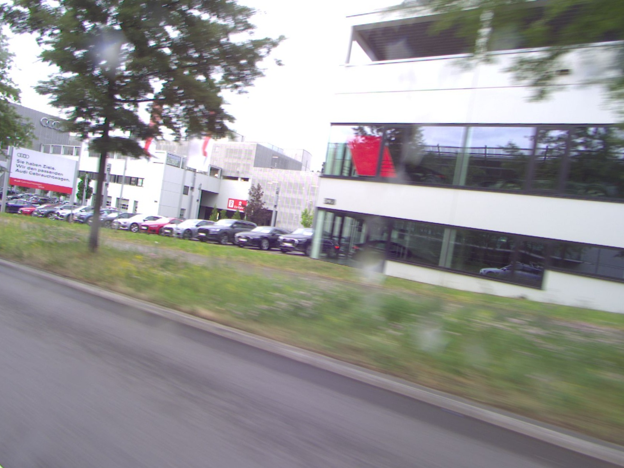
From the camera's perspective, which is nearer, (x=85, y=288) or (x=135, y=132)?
(x=85, y=288)

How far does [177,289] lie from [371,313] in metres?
3.91

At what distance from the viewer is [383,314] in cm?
634

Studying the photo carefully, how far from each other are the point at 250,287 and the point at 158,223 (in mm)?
21914

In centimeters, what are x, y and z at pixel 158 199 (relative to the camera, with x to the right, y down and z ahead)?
(-2738, -597, 6807)

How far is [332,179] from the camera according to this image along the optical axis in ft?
61.4

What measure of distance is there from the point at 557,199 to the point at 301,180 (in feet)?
190

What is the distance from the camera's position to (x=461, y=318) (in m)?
5.97

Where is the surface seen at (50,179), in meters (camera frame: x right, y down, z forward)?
(-26.53, -5.35, 38.55)

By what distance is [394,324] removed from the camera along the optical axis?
648 cm

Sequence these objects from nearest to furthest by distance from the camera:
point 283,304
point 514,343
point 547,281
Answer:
1. point 514,343
2. point 283,304
3. point 547,281

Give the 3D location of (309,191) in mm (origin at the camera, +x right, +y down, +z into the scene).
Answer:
(-537, -7313, 69208)

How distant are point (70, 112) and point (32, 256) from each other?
3578 millimetres

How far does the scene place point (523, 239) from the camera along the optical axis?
576 inches

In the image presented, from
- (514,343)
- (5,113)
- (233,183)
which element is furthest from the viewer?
(233,183)

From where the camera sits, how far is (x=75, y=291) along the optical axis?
24.4 feet

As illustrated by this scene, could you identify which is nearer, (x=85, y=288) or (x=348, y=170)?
(x=85, y=288)

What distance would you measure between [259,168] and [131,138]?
6740cm

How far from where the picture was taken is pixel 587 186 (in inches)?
799

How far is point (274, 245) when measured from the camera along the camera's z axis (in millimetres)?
22778

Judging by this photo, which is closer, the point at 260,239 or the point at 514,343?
the point at 514,343

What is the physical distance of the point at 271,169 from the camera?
73.6 meters

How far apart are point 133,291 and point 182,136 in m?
6.82
